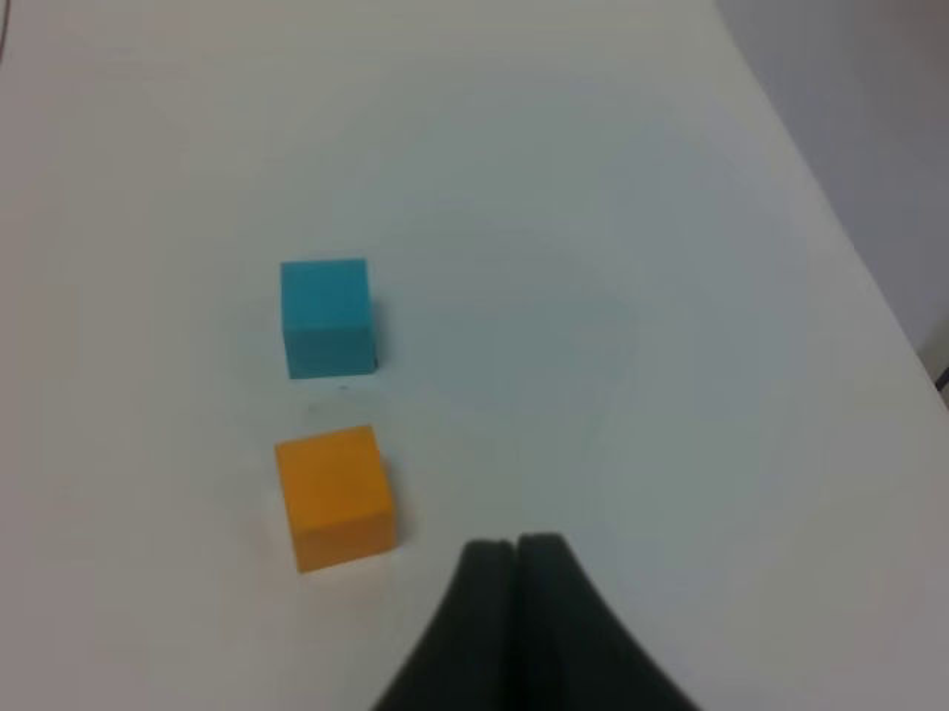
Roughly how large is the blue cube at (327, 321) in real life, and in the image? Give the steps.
Physical span ≈ 5.5 cm
Edge pixels: (323, 261), (331, 375)
Span in the image = √((331 - 323)² + (375 - 261)²) = 114 px
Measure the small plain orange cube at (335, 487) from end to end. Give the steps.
Physical span ≈ 5.3 cm
Edge pixels: (324, 434), (350, 558)
Span in the image = √((350 - 324)² + (558 - 434)²) = 127 px
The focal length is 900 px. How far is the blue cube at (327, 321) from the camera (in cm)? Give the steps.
Depth = focal length · physical span / span in the image = 900 · 5.5 / 114 = 43.4 cm
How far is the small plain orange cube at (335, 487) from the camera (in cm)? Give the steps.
Depth = focal length · physical span / span in the image = 900 · 5.3 / 127 = 37.6 cm
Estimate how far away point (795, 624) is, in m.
0.382
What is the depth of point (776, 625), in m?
0.381
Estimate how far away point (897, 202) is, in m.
0.526
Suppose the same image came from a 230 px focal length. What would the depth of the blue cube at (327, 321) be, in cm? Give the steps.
Depth = focal length · physical span / span in the image = 230 · 5.5 / 114 = 11.1 cm
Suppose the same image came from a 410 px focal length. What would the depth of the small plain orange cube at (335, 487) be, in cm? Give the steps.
Depth = focal length · physical span / span in the image = 410 · 5.3 / 127 = 17.1 cm
